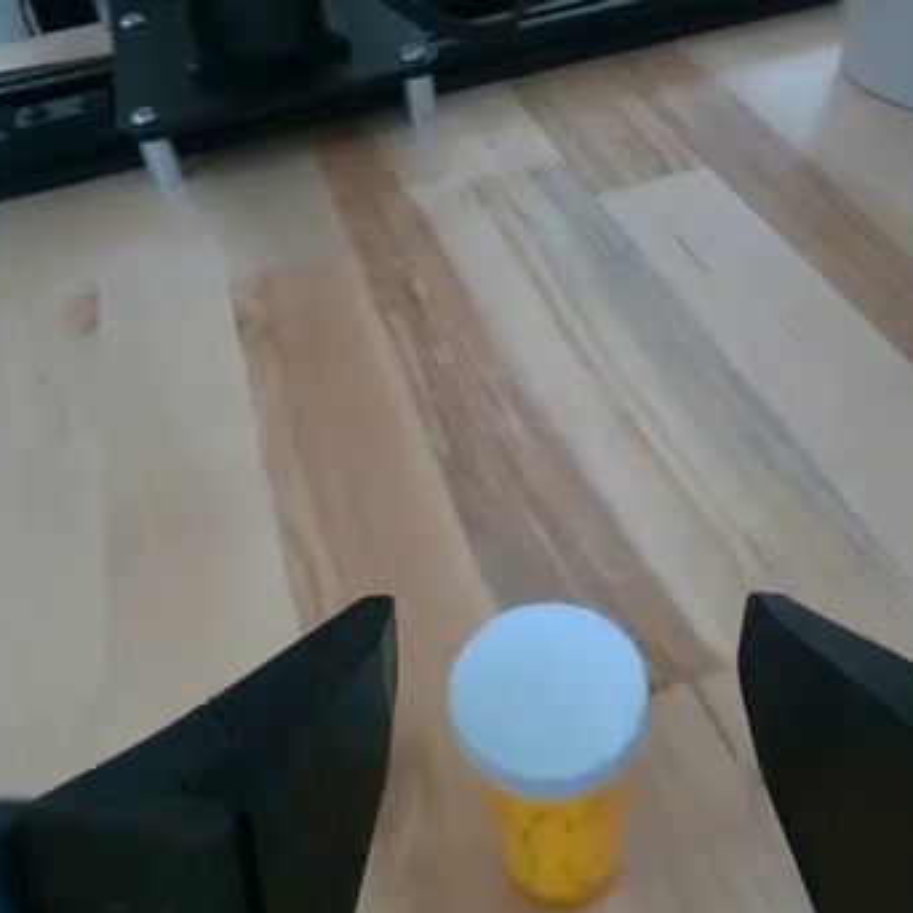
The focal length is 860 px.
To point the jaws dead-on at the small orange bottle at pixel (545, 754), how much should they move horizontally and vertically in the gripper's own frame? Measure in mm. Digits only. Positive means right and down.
(-3, +14)
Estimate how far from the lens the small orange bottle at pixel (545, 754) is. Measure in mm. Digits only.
108
